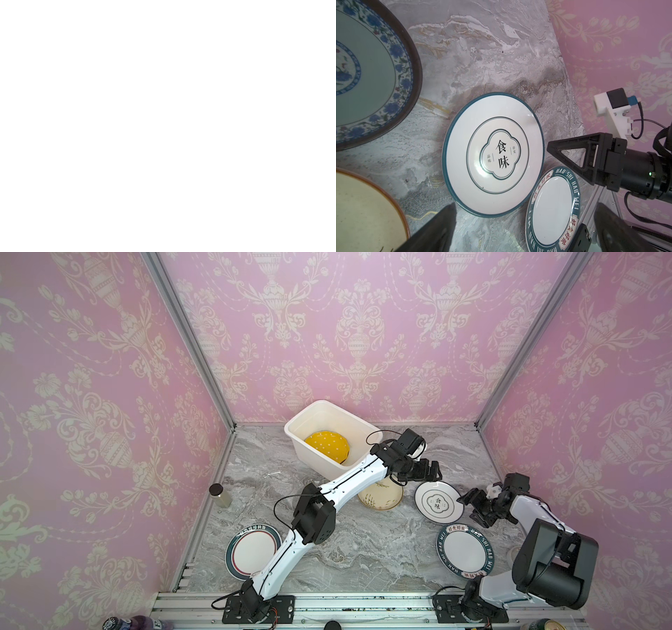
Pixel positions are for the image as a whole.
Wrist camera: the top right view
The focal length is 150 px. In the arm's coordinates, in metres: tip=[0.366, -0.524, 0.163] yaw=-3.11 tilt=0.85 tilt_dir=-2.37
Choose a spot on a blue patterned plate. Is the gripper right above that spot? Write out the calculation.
Blue patterned plate: at (352, 67)
Where the gripper would land: (458, 174)
Offset right in the image ≈ -0.100 m
Offset up in the image ≈ 0.110 m
Image right, in the arm's axes = (cos(yaw), sin(yaw)) = (cos(-3.11), sin(-3.11)) = (-1.000, -0.032)
Image up, in the arm's axes = (-sin(yaw), cos(yaw)) = (0.032, -1.000)
Move = offset right × image right + offset up × image up = -0.100 × (-1.000, -0.032) + 0.110 × (0.032, -1.000) = (0.104, -0.107) m
Goal = tip + move = (0.366, -0.524) + (0.104, -0.107) = (0.470, -0.631) m
Length of the move = √(0.104² + (-0.107)²) = 0.149 m
Lined up (within 0.02 m)? 0.149 ≥ 0.02, so no
